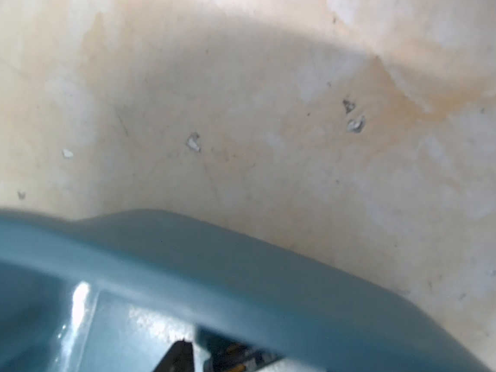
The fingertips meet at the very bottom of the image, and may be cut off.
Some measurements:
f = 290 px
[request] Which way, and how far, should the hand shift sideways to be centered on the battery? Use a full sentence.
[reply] Measured left/right from the fingertips, the battery sits 0.7 centimetres left.
